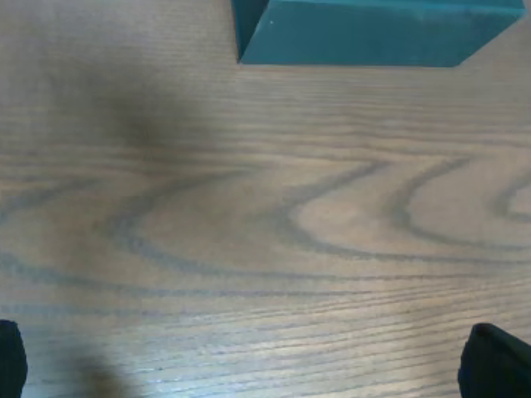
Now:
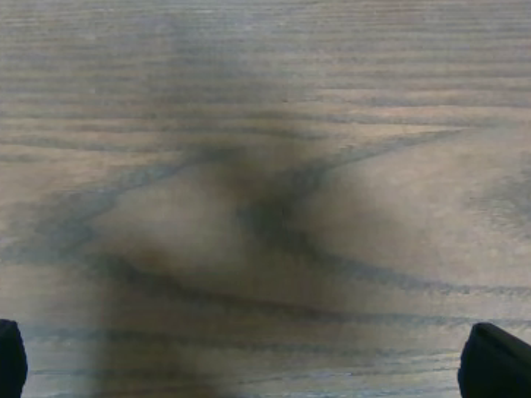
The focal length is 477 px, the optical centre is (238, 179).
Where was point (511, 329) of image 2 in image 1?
[264, 297]
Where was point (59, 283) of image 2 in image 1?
out of view
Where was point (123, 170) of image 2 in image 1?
[12, 193]
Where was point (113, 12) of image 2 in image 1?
[3, 68]
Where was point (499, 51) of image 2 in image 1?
[280, 116]
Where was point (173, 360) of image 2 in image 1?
[48, 324]
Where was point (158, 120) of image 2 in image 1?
[39, 157]
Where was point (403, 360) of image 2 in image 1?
[198, 318]
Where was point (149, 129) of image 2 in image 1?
[32, 163]
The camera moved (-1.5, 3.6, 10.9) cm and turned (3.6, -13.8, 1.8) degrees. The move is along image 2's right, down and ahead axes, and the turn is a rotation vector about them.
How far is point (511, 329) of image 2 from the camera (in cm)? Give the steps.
Same point in image 1: (264, 297)
Lens distortion: small
With the camera's turn undone = (264, 297) rotated by (-3.6, 13.8, -1.8) degrees = (389, 333)
Parallax in x = 389 - 511 = -122 px
Pixels from centre = 389 - 238 = 151 px
Depth = (focal length * move right - pixels from centre * move ahead) / parallax = (477 * (-1.5) - 151 * 10.9) / (-122) = (-715.5 - 1645.9) / (-122) = -2361.4 / (-122) = 19.4 cm
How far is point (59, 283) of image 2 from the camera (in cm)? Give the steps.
Same point in image 1: out of view, so can't triangulate
Depth ~ 19.5 cm
